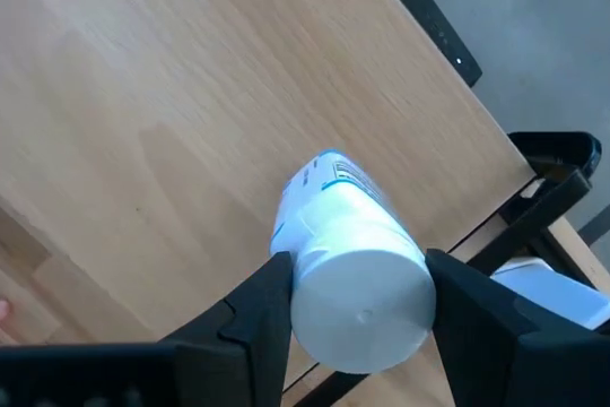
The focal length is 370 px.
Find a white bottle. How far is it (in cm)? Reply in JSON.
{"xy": [346, 266], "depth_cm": 8.4}
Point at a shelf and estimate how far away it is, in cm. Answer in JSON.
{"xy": [127, 135], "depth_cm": 16.3}
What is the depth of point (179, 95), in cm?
16.1
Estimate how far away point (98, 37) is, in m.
0.155
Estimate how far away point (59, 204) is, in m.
0.167
